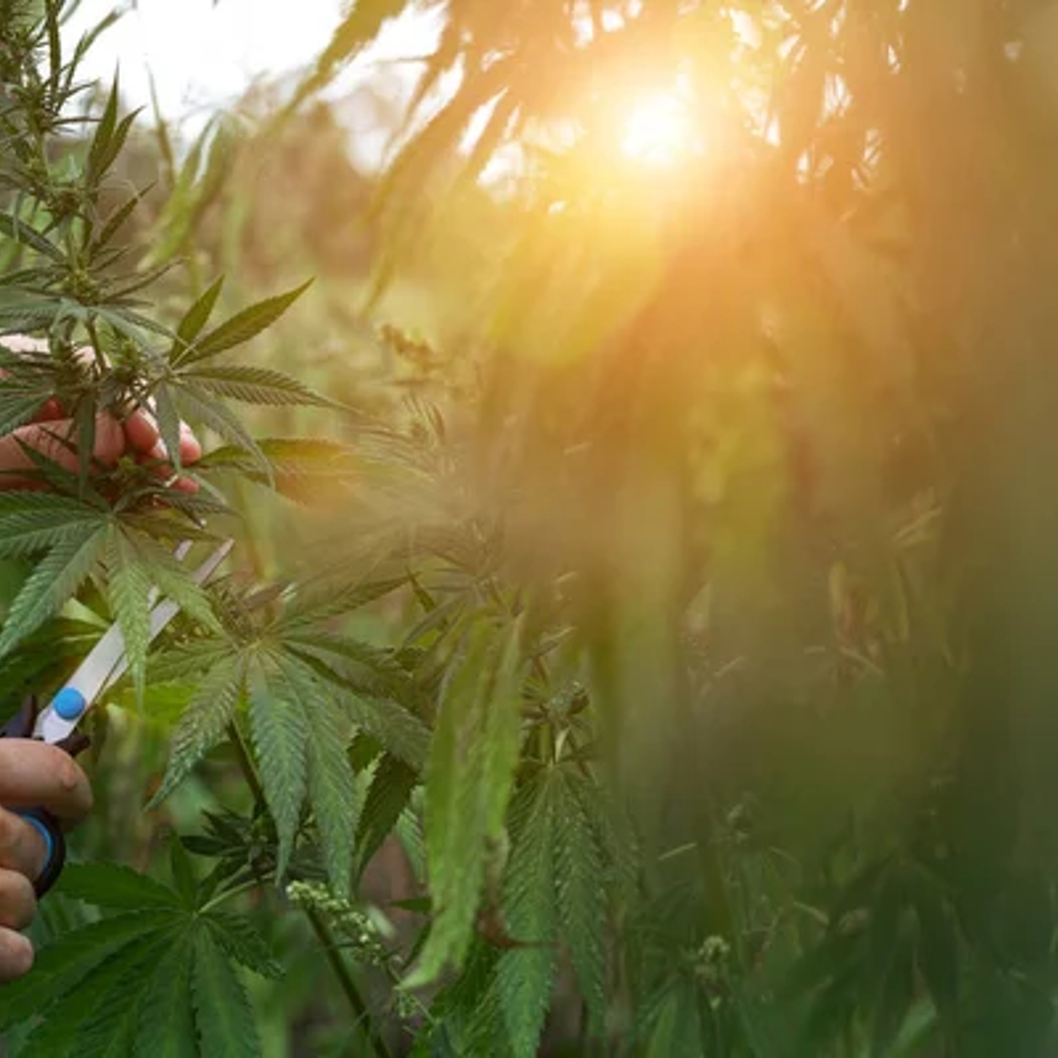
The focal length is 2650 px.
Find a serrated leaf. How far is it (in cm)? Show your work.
Pixel: (469, 786)
Opposite edges: (429, 979), (493, 625)
Size in the image = sqrt((493 - 429)^2 + (979 - 625)^2) = 360 px
Actual size: about 12.4 cm
Distance from the camera = focal length * actual size / size in the image = 2650 * 12.4 / 360 = 91.3 cm
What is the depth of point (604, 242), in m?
0.89
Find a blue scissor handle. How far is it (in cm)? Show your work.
Pixel: (38, 813)
Opposite edges: (22, 704), (54, 884)
Size in the image = sqrt((54 - 22)^2 + (884 - 704)^2) = 183 px
Actual size: about 8.5 cm
Distance from the camera = focal length * actual size / size in the image = 2650 * 8.5 / 183 = 123.1 cm
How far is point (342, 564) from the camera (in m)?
1.14
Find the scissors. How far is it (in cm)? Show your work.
Pixel: (83, 699)
Opposite edges: (35, 892), (189, 540)
Size in the image = sqrt((189 - 35)^2 + (892 - 540)^2) = 384 px
Actual size: about 17.5 cm
Distance from the camera = focal length * actual size / size in the image = 2650 * 17.5 / 384 = 120.8 cm
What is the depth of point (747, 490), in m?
0.86
